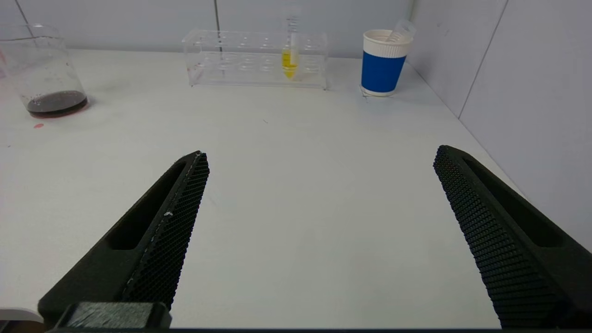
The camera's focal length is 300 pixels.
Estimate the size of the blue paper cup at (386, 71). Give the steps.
True span ≈ 11.0 cm
Opposite edges: (385, 95), (388, 30)
Span in the image = sqrt((388 - 385)^2 + (95 - 30)^2) = 65 px
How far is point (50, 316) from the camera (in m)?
0.063
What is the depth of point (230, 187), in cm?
31.9
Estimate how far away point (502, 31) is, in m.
0.363
